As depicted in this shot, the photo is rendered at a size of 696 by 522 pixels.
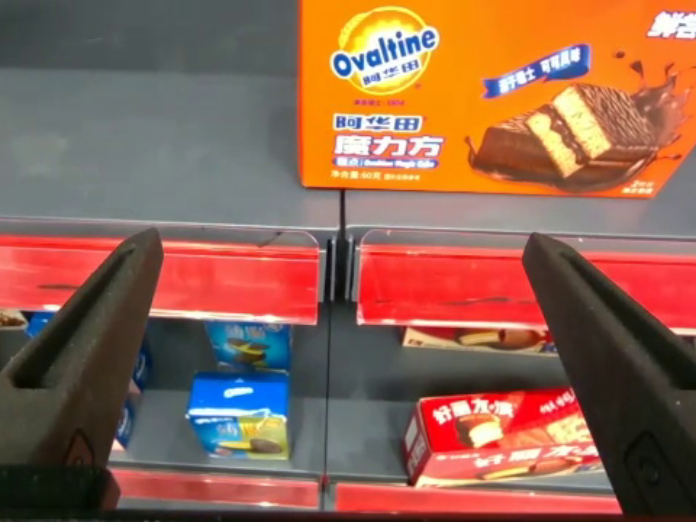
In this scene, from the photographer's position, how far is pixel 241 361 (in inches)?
22.93

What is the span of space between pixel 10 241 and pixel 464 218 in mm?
217

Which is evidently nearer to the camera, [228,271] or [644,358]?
[644,358]

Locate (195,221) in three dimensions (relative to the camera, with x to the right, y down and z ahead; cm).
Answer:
(-7.3, -1.9, 22.2)

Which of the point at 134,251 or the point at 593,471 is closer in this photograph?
the point at 134,251

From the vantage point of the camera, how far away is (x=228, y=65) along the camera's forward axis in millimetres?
308

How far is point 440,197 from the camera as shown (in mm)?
237

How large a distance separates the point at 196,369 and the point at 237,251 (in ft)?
1.396

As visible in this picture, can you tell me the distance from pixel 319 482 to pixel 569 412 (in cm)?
27.5

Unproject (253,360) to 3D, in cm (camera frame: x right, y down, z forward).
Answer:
(-11.8, 12.3, 58.0)

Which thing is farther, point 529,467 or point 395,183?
point 529,467

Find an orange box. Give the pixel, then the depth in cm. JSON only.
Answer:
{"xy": [503, 94], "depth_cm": 19.8}

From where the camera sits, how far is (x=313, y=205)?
0.760 feet

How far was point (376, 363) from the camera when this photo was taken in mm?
619

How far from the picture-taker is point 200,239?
223 millimetres

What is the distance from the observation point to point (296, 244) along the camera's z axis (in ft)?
0.719

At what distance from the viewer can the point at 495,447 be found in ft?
1.522

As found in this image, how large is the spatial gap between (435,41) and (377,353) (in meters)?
0.494
